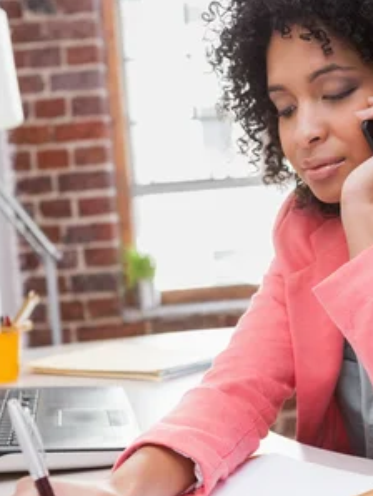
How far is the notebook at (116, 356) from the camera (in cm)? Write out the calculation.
Opposite edges: (26, 369), (226, 346)
Real size ≈ 35.5 cm
Size in the image = √((226 − 26)² + (369 − 346)²) = 201 px
Focal length ≈ 920 px
Distance from the camera = focal length × real size ÷ size in the image = 920 × 35.5 ÷ 201 = 162.5 cm
